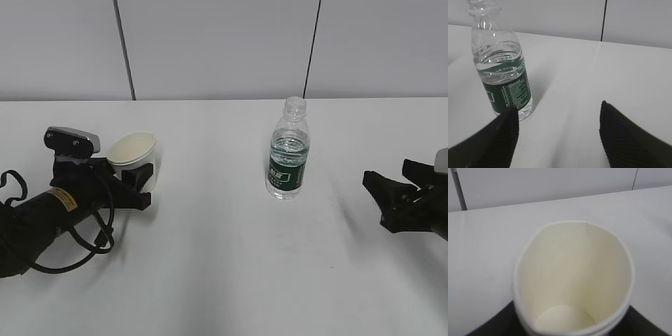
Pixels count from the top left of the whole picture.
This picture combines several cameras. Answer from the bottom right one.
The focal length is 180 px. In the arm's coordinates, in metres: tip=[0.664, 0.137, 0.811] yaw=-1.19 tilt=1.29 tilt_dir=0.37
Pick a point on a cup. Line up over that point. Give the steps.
Cup: at (575, 276)
Where the gripper would land: (567, 334)
Gap right in the image ≈ 0.004 m
Gap up in the image ≈ 0.025 m
Image right, in the arm's axes = (cos(yaw), sin(yaw)) = (cos(-1.19), sin(-1.19)) = (0.372, -0.928)
Image up, in the arm's axes = (-sin(yaw), cos(yaw)) = (0.928, 0.372)
Move = gap right × image right + gap up × image up = 0.004 × (0.372, -0.928) + 0.025 × (0.928, 0.372) = (0.025, 0.006) m
New position = tip + move = (0.664, 0.137) + (0.025, 0.006) = (0.689, 0.143) m
Distance to move = √(0.025² + 0.006²) = 0.026 m
Lined up already (within 0.02 m)? 0.026 ≥ 0.02, so no
